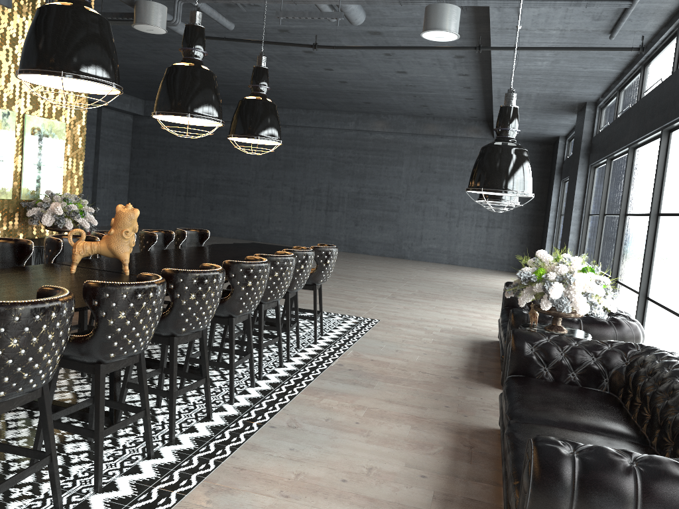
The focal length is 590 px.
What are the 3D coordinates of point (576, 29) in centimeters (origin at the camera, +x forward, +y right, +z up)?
(672, 271, 251)

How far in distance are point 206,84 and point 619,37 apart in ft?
16.1

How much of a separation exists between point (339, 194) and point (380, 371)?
1314cm

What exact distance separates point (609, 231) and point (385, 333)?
12.5 ft

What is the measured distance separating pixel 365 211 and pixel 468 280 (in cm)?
520

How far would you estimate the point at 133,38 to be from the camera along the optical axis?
11351 millimetres

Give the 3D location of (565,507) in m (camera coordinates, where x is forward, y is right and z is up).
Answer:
(2.11, 0.81, -0.93)

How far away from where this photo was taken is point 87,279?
397 centimetres

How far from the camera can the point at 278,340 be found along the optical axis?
5.44 meters

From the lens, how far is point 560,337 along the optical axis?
4.30m

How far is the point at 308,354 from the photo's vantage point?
6050 millimetres

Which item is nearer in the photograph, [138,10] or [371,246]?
[138,10]

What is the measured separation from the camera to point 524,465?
7.96 ft

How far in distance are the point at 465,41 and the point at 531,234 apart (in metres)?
8.96

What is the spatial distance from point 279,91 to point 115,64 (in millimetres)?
12331

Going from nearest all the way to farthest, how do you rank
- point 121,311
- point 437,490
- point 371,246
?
point 121,311 < point 437,490 < point 371,246

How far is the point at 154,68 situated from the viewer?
46.6 ft

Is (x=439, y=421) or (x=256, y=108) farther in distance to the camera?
(x=256, y=108)

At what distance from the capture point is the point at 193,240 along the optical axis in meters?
7.20

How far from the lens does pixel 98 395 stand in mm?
3026

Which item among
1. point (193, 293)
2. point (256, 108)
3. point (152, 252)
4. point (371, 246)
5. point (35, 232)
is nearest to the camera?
point (193, 293)

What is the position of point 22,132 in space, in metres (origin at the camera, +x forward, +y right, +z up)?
(7.37, -3.98, 1.45)
